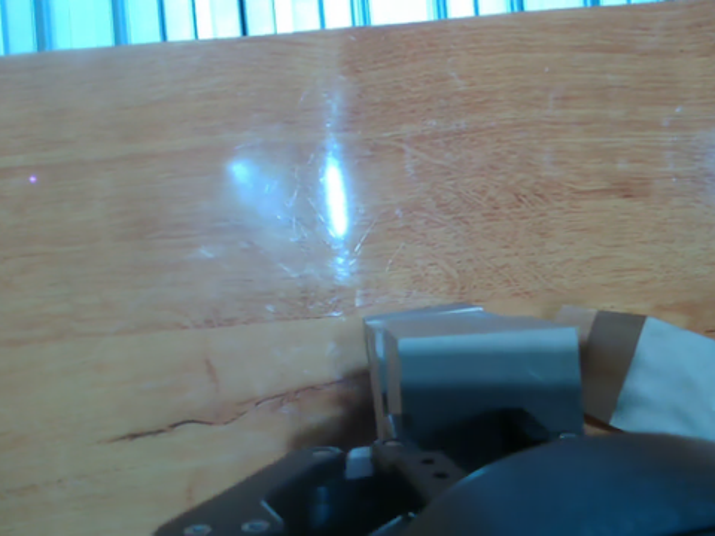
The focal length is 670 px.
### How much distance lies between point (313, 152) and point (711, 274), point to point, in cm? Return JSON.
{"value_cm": 24.3}

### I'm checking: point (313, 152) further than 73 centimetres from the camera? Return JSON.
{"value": false}

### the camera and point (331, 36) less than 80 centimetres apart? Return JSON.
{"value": true}

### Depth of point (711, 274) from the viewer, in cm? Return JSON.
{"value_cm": 39.9}

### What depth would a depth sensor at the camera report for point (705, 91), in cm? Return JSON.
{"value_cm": 40.0}

